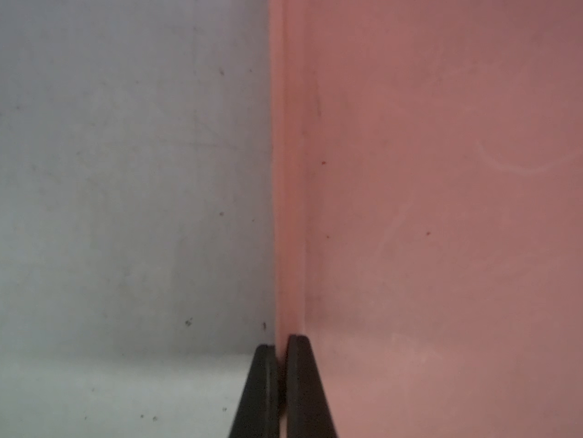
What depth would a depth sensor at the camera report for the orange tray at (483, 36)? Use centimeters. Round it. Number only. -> 8
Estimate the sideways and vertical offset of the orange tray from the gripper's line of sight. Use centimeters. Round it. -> 6 to the right, then 8 up
